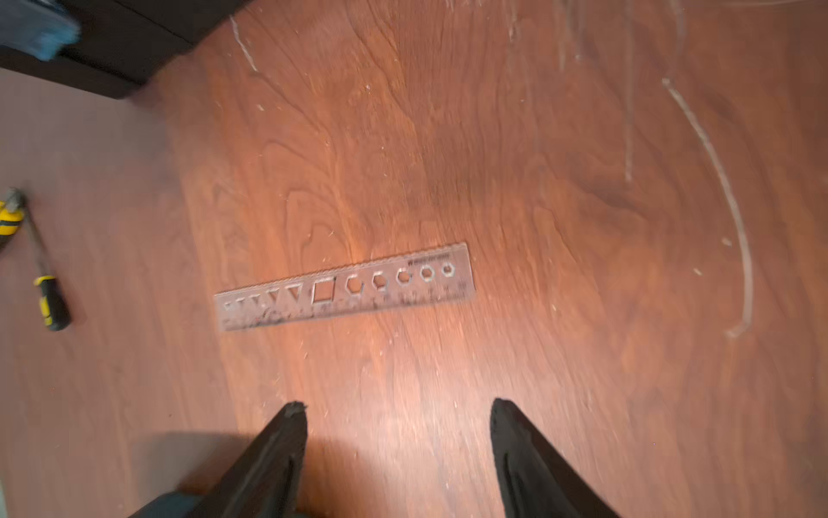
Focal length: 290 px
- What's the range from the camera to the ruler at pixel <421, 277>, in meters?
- around 0.184 meters
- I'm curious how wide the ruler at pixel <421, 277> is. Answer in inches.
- around 1.2 inches
